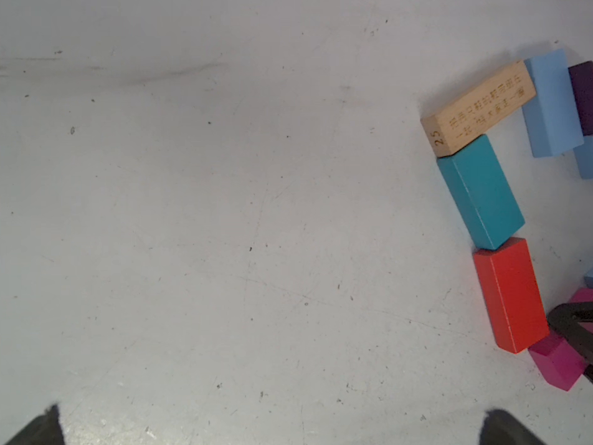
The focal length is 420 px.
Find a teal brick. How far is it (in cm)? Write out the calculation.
Pixel: (471, 171)
Endpoints: (461, 149), (505, 242)
Span in pixels = sqrt((505 - 461)^2 + (242 - 149)^2) = 103 px
True span ≈ 6.0 cm
Distance from the camera = focal length * true span / span in pixels = 420 * 6.0 / 103 = 24.5 cm
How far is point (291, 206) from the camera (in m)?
0.228
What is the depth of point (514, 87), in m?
0.256
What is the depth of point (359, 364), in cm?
24.0
